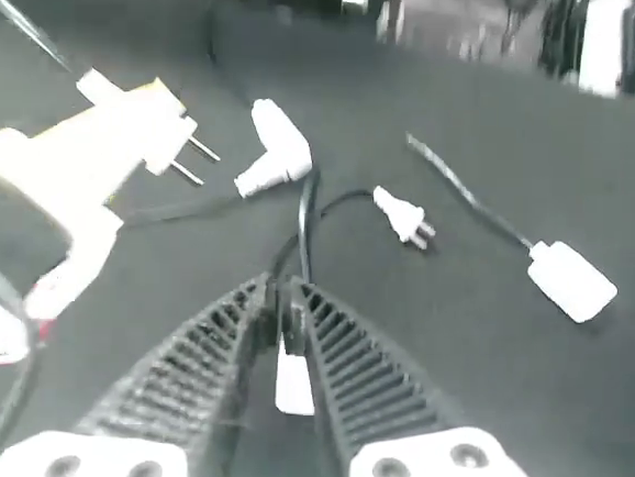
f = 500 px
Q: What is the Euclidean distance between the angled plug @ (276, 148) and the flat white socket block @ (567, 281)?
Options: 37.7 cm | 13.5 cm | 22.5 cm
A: 22.5 cm
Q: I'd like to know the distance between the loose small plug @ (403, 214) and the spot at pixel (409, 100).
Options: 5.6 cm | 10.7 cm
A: 10.7 cm
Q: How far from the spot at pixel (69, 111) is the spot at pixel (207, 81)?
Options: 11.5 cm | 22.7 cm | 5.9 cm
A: 11.5 cm
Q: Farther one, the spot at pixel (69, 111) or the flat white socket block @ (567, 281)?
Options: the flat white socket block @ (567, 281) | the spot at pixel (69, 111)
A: the spot at pixel (69, 111)
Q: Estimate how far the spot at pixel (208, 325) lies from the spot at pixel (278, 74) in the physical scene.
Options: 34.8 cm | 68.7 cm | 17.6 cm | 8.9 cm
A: 34.8 cm
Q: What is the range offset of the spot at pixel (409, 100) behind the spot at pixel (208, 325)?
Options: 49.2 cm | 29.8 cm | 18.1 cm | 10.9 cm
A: 29.8 cm
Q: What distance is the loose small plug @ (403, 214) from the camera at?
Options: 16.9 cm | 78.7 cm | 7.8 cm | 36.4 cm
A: 36.4 cm
